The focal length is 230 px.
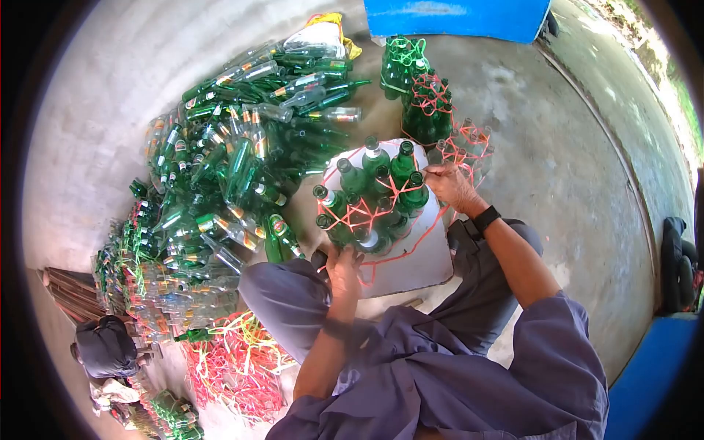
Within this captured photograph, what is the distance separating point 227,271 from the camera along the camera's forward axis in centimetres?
90.4

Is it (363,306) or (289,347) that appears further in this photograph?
(363,306)

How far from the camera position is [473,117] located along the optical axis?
0.90 m

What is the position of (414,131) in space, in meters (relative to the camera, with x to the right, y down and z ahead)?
(0.171, -0.325, 0.770)

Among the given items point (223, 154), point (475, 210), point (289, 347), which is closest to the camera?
point (475, 210)

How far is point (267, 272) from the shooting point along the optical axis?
44.5cm

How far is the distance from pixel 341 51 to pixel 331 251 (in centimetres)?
105.7

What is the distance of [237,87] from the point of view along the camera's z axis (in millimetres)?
856

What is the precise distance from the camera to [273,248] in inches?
34.19

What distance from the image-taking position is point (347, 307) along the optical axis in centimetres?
42.6

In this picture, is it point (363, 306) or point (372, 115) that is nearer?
point (363, 306)

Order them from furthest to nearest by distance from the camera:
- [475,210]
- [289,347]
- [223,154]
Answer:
[223,154] > [289,347] > [475,210]

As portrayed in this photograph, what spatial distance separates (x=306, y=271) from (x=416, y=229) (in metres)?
0.35

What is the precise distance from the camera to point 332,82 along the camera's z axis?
100.5 centimetres

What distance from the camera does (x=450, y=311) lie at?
424 mm

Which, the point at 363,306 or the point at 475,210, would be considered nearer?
the point at 475,210

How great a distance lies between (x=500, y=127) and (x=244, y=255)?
4.384 feet

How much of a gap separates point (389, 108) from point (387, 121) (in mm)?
102

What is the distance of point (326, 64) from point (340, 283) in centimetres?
108.7

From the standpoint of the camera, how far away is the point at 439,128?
2.473ft

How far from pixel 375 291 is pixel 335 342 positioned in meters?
0.25

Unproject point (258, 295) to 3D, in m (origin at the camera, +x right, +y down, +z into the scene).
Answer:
(-0.221, 0.153, 0.405)

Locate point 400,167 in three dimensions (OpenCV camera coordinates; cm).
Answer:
(7.2, -11.4, 48.0)
